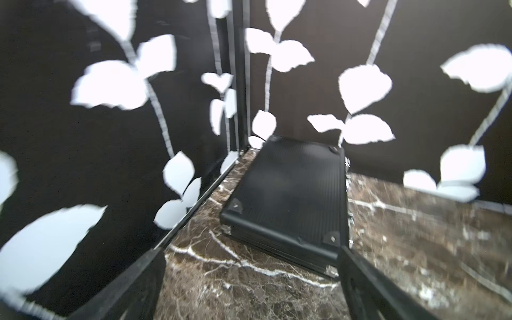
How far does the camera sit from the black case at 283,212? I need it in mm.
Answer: 304 millimeters
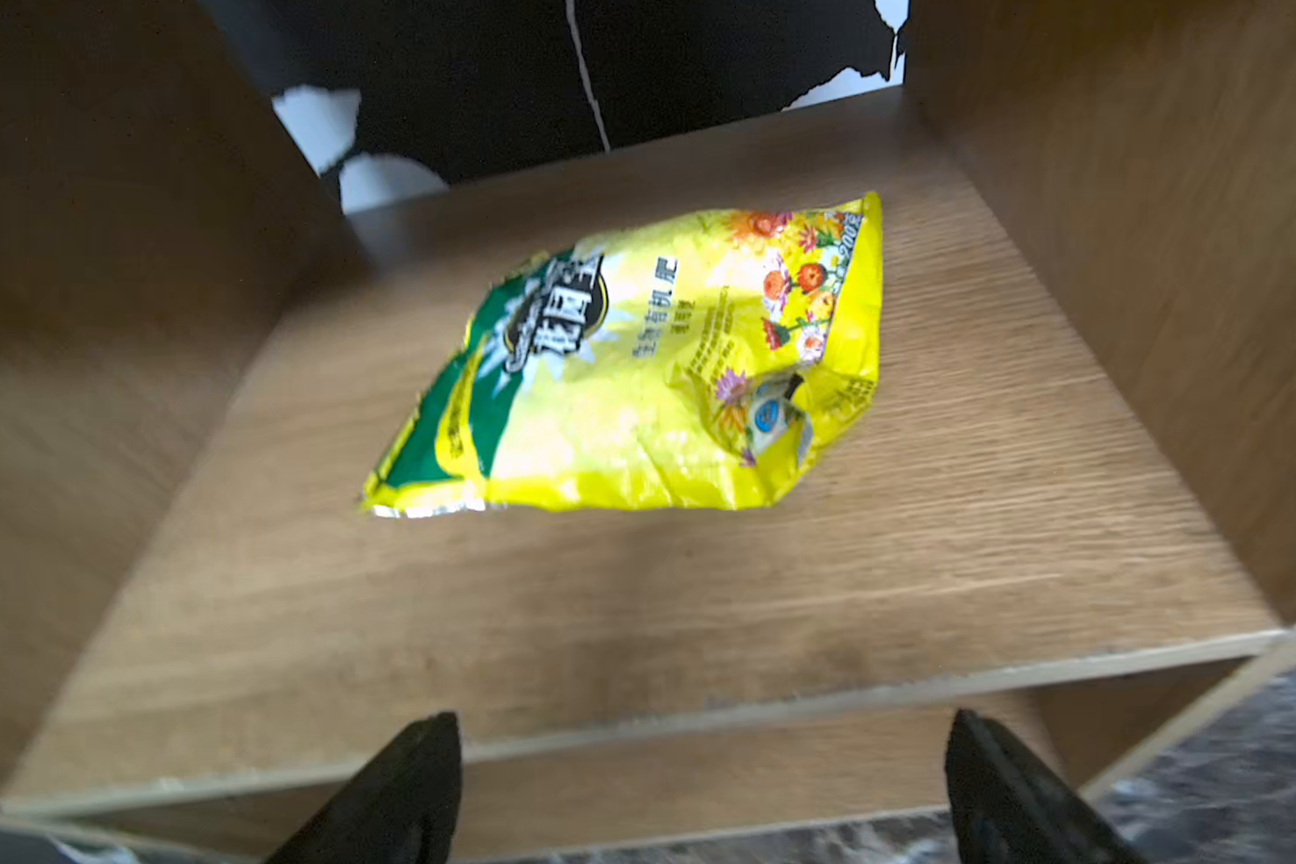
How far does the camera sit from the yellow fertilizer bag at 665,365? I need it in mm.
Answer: 163 millimeters
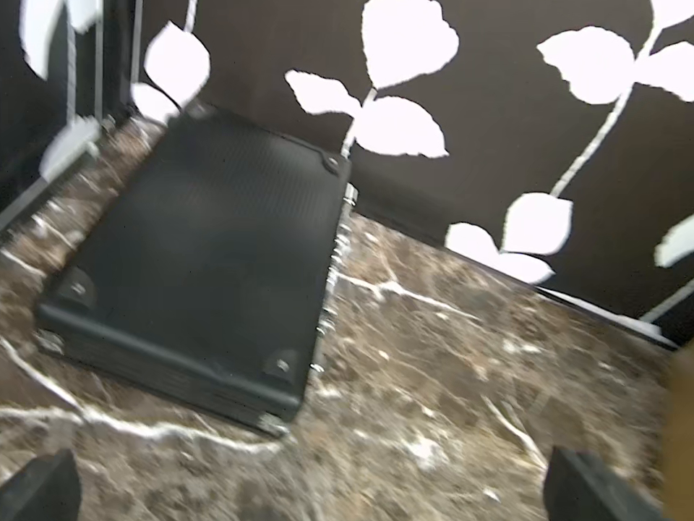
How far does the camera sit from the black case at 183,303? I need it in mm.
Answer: 372 millimeters
